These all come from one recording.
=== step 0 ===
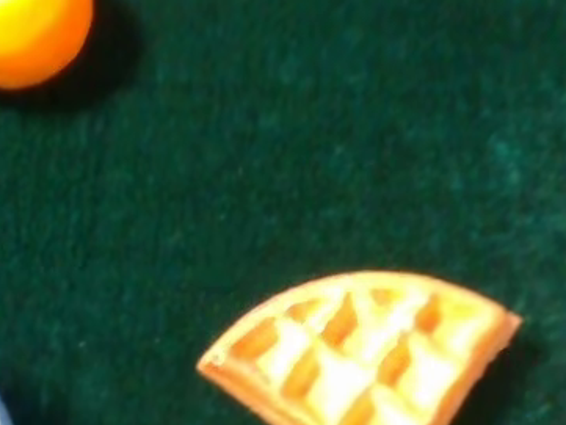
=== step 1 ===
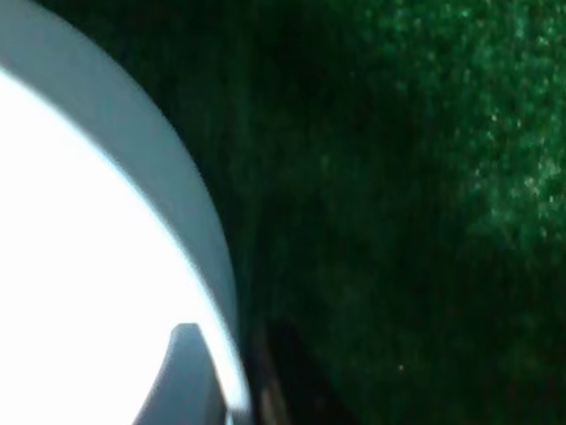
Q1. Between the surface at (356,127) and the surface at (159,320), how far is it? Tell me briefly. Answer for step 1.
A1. About 0.042 metres.

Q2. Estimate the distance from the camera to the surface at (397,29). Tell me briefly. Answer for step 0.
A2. 0.422 metres, roughly.

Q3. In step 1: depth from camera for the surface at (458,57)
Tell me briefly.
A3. Estimated at 0.135 metres.

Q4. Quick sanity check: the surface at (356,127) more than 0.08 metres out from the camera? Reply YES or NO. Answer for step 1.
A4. YES.

